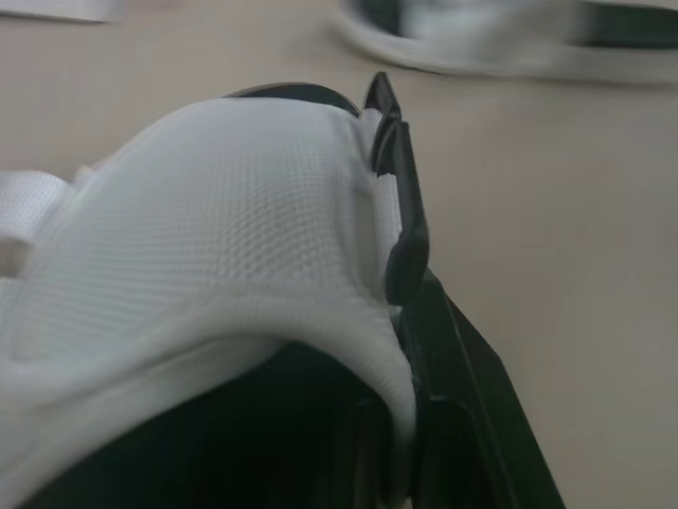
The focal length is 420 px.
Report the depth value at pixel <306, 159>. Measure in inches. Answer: Pixel <306, 159> sits about 2.9 in away.
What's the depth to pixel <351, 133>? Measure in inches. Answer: Its depth is about 3.3 in.
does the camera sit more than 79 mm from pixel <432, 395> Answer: no
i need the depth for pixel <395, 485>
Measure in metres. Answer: Roughly 0.062 m.
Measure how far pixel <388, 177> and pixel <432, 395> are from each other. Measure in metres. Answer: Just about 0.034 m.
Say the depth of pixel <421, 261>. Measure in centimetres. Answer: 6.1 cm or so.
